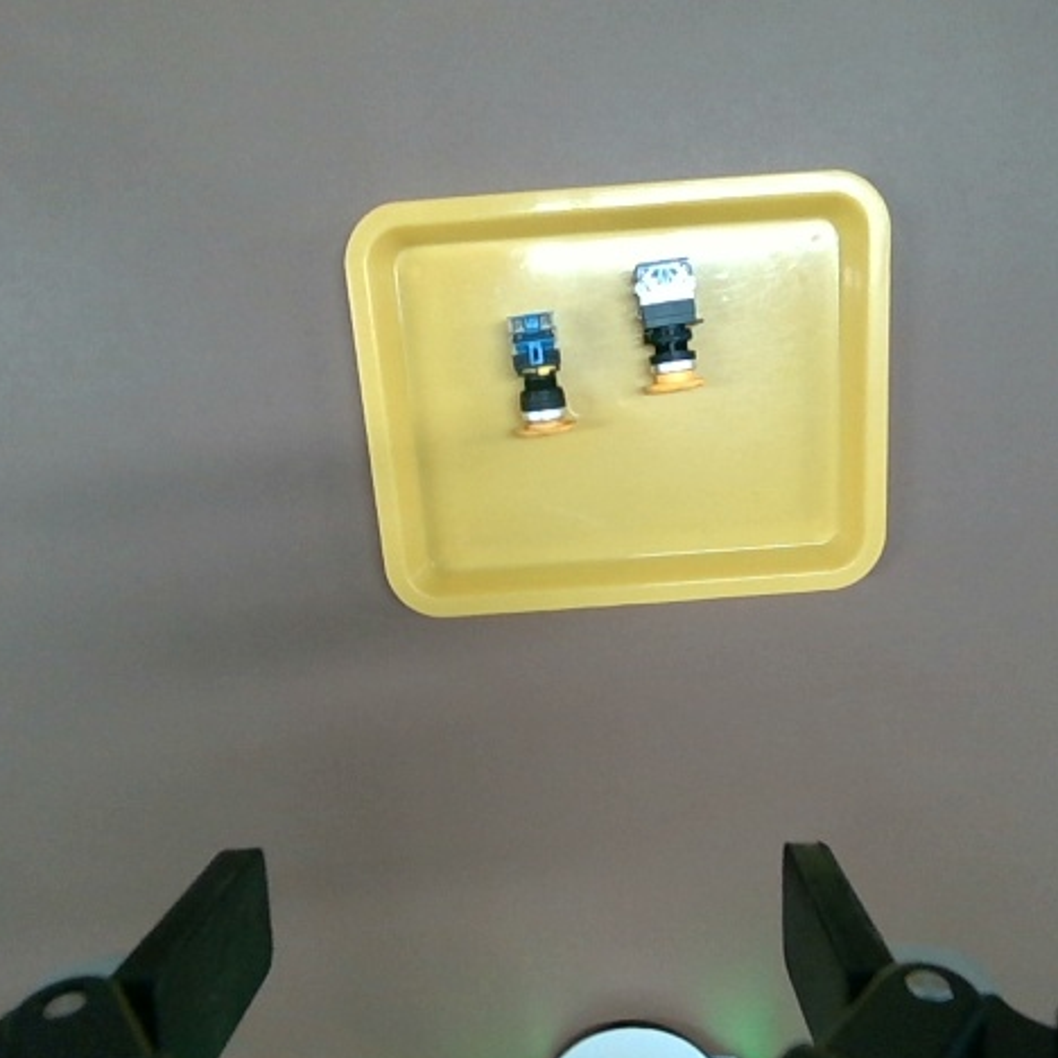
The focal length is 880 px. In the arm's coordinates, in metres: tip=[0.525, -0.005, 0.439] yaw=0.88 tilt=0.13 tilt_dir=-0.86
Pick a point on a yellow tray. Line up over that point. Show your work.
Yellow tray: at (444, 484)
Spot straight below the gripper: (575, 472)
Gap right in the image ≈ -0.089 m
Gap up in the image ≈ -0.007 m
Image right, in the arm's axes = (cos(yaw), sin(yaw)) = (cos(0.88), sin(0.88)) = (0.637, 0.771)
Image up, in the arm's axes = (-sin(yaw), cos(yaw)) = (-0.771, 0.637)
Move = gap right * image right + gap up * image up = -0.089 * (0.637, 0.771) + (-0.007) * (-0.771, 0.637) = (-0.051, -0.073) m
Target = tip + move = (0.525, -0.005) + (-0.051, -0.073) = (0.474, -0.078) m
Distance to move = sqrt((-0.051)^2 + (-0.073)^2) = 0.089 m
Lined up to begin with (within 0.02 m)? 0.089 >= 0.02, so no
